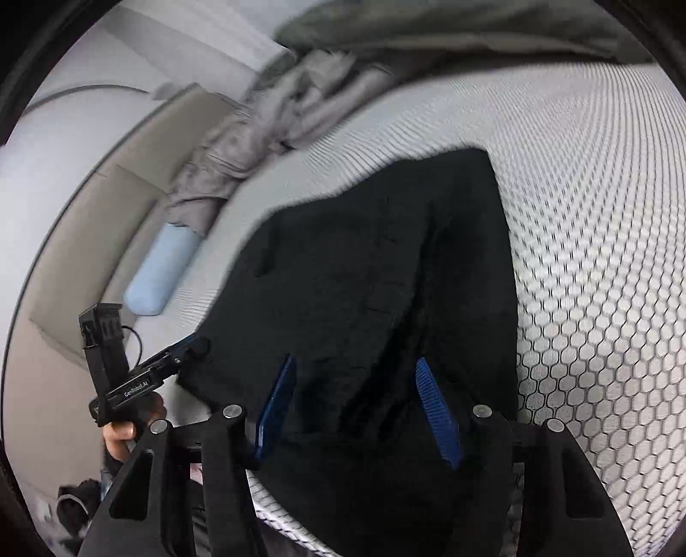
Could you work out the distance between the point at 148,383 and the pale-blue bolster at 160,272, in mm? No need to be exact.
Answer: About 695 millimetres.
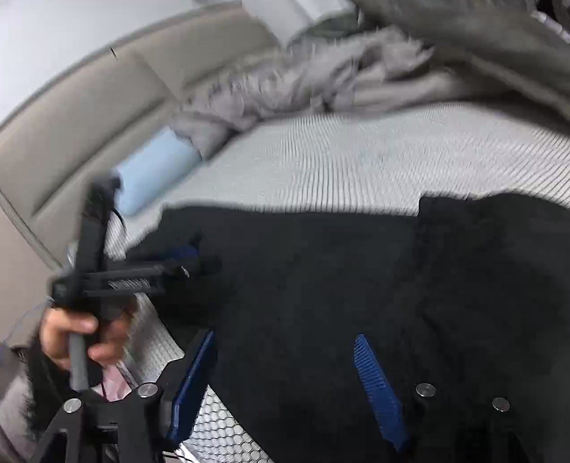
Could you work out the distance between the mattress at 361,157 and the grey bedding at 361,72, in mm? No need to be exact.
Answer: About 348 millimetres.
